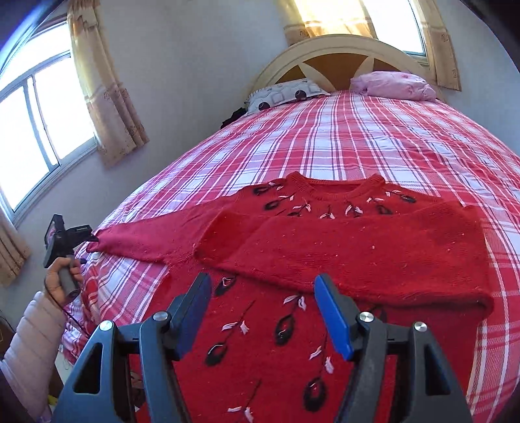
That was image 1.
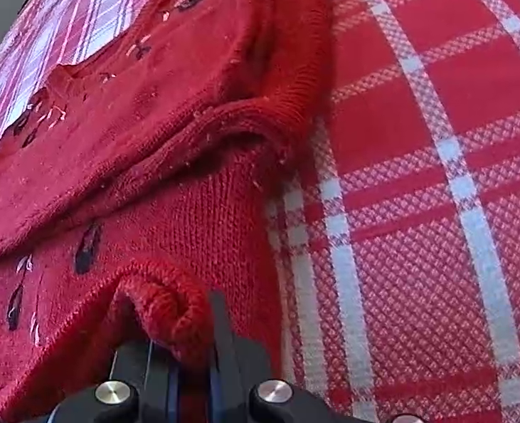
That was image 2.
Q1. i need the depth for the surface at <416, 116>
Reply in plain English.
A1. 13.7cm or so.

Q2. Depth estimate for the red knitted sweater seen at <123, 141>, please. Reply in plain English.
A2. The camera is 19.8cm from the red knitted sweater seen at <123, 141>.

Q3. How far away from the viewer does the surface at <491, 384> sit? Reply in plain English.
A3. Somewhere near 9.5cm.

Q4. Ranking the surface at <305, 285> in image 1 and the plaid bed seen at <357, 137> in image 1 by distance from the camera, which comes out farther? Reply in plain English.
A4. The plaid bed seen at <357, 137> in image 1.

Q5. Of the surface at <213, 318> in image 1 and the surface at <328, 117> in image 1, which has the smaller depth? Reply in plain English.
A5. I'd say the surface at <213, 318> in image 1.

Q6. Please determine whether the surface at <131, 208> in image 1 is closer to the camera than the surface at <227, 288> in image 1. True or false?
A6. false

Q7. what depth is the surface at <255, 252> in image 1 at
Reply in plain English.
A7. The depth is 23.3cm.

